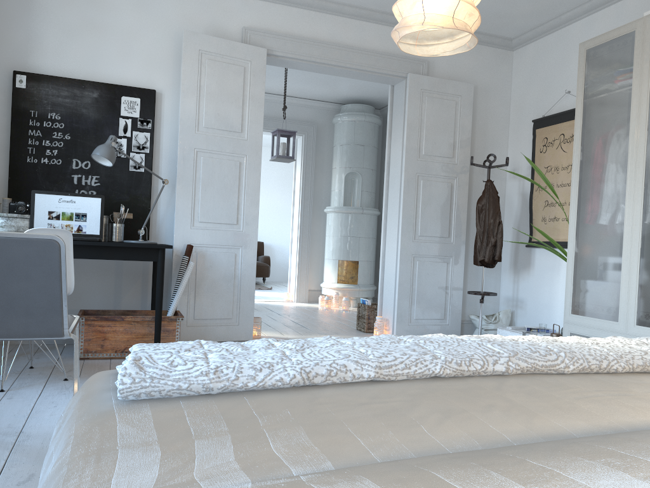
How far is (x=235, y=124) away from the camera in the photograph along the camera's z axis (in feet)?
14.4

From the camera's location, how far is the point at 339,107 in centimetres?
792

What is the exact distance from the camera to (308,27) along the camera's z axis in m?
4.67

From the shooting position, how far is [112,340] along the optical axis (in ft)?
12.0

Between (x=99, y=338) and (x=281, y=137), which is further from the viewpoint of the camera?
(x=281, y=137)

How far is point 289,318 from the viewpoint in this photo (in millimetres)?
6120

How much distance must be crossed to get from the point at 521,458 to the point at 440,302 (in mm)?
4588

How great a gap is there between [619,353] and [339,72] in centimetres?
407

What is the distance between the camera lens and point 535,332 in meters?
4.52

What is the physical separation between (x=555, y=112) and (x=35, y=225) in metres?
4.15

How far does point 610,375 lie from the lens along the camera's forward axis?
121 cm

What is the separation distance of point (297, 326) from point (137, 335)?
2109mm

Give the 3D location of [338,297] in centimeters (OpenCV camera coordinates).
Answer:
(17, 56, 739)

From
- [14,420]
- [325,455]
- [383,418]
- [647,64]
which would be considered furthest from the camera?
[647,64]

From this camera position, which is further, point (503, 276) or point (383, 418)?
point (503, 276)

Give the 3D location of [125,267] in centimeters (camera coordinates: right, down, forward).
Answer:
(-150, 10, 424)

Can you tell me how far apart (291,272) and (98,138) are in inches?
170

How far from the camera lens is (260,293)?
890cm

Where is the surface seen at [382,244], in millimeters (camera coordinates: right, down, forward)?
(537, -94, 5261)

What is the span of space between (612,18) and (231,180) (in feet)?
10.4

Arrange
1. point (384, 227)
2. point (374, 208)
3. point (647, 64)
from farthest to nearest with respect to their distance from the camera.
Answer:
point (374, 208)
point (384, 227)
point (647, 64)

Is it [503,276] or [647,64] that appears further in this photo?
[503,276]

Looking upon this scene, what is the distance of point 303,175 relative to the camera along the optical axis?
307 inches
